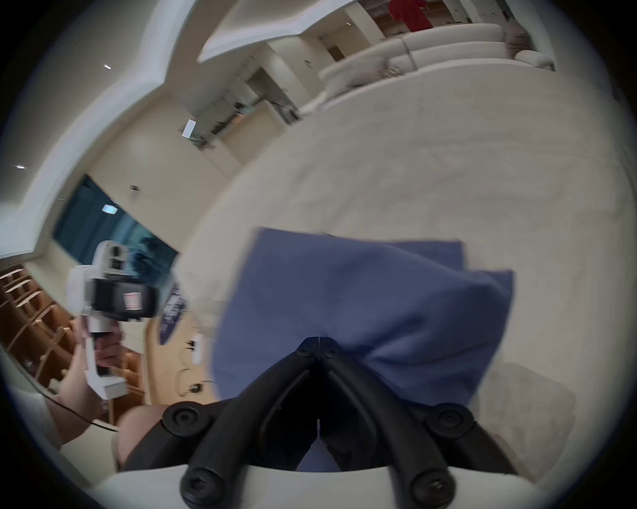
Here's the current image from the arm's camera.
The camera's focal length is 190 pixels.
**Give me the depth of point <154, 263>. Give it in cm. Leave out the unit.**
321.0

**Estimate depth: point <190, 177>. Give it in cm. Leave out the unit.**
247.6

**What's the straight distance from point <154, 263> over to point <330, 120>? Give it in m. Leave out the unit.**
4.542

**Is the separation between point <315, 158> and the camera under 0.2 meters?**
No.

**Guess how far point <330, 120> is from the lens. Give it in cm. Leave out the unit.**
55.2

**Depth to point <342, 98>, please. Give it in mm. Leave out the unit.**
1529

